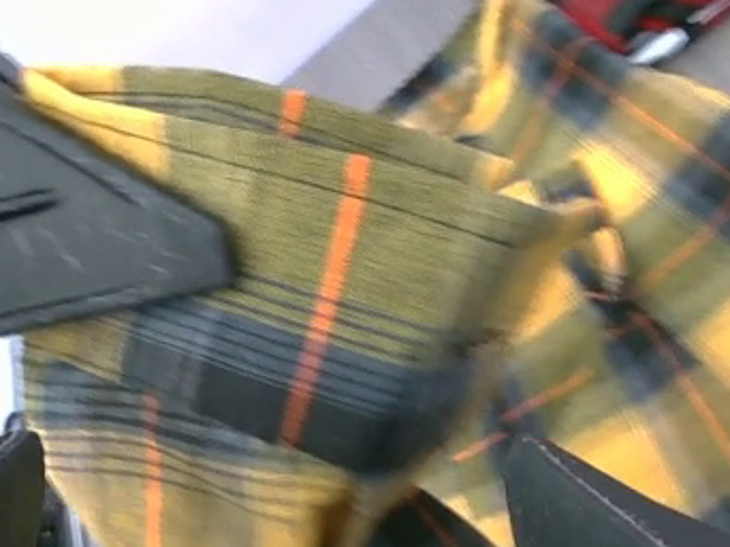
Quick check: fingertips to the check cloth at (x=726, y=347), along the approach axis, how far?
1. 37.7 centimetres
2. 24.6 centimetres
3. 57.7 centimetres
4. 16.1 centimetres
4.
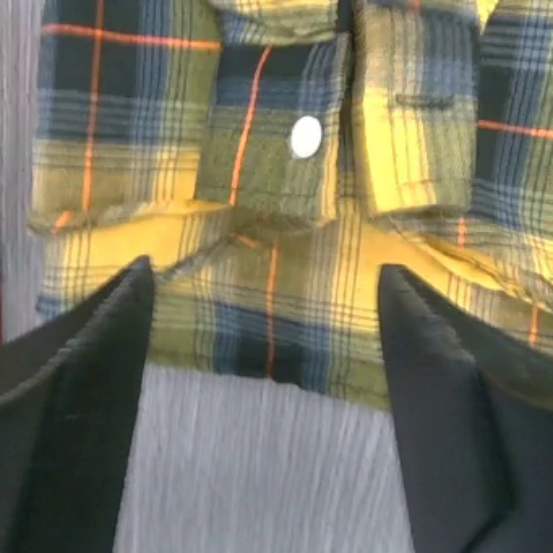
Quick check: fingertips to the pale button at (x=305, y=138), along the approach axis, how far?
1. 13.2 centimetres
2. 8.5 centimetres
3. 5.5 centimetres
3.
